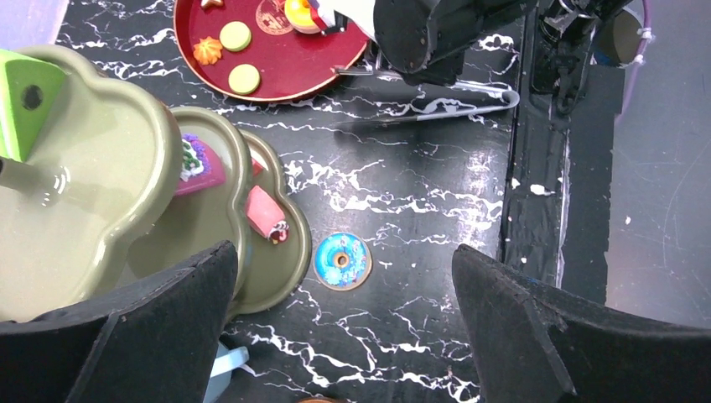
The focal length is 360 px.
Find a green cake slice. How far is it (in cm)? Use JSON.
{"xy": [30, 77], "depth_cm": 23.6}
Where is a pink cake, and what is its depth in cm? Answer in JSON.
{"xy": [203, 170], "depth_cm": 32.5}
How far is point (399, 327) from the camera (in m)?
0.44
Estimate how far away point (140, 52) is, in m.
0.55
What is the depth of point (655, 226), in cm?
43.0
